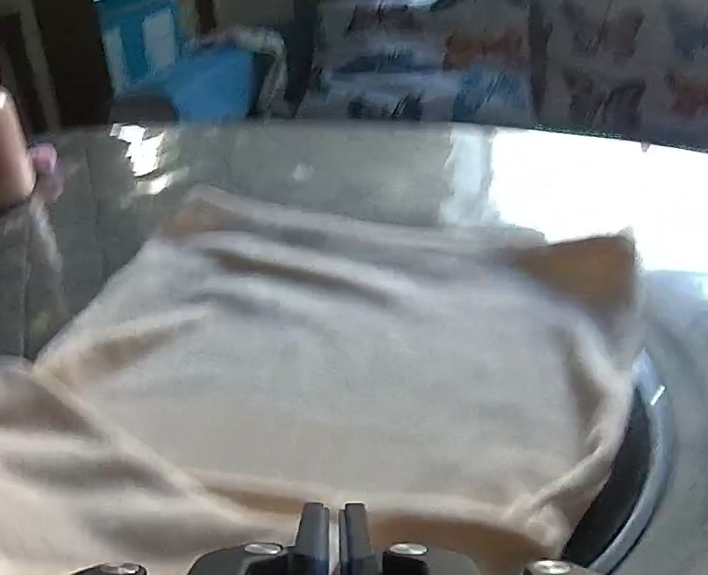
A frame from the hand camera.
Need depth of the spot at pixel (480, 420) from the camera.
Approx. 25.9 cm.

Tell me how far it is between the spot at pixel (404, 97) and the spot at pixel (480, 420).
Approx. 143.1 cm.

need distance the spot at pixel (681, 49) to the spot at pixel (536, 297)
Approx. 147.3 cm.

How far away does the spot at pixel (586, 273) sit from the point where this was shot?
Approx. 33.2 cm.

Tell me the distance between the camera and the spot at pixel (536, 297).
Approx. 33.0 cm.

